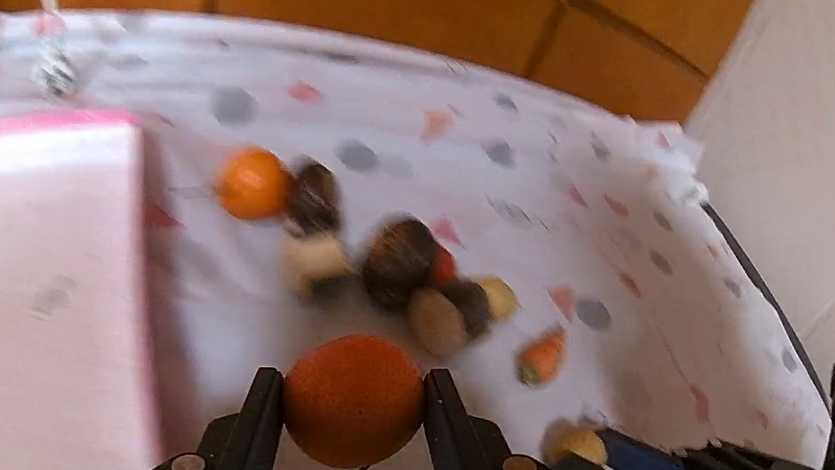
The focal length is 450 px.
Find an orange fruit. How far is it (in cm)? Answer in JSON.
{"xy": [353, 399], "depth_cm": 10.8}
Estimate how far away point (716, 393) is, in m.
0.26
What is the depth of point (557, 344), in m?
0.23
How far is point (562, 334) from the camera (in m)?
0.25
